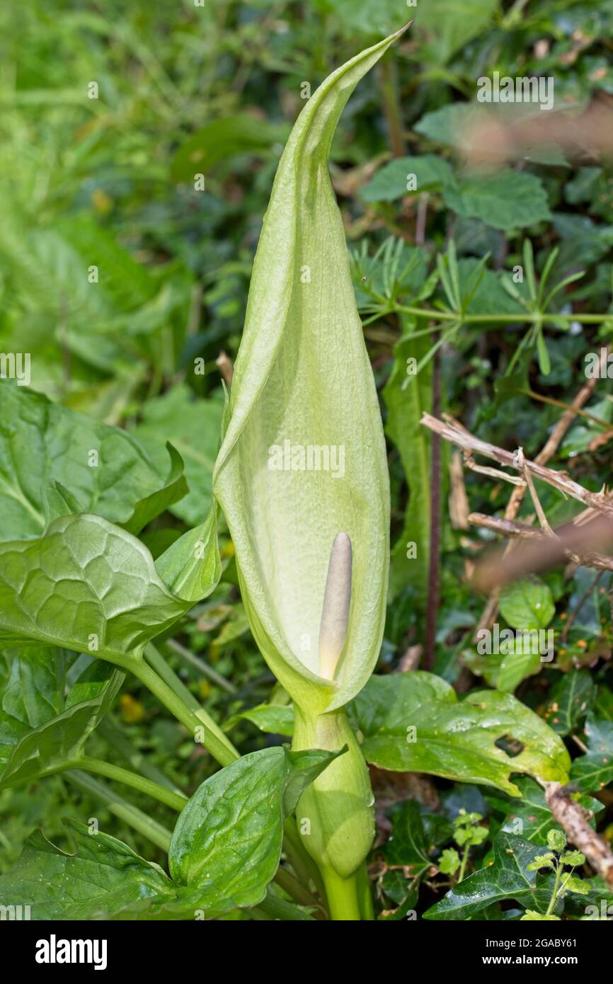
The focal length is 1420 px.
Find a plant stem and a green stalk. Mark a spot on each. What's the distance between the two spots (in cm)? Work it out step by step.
Plant stem: pixel (185, 713), depth ≈ 39.0 cm
Green stalk: pixel (187, 699), depth ≈ 42.8 cm
Gap in the image plane ≈ 0.3 cm
Depth gap = 42.8 − 39.0 = 3.8 cm
Distance = √(gap in the image plane² + depth gap²) = √(0.3² + 3.8²) = 3.8 cm
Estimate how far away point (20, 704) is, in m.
0.392
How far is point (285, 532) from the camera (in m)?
0.383
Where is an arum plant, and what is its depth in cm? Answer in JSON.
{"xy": [310, 483], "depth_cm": 38.1}
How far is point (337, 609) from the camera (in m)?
0.372
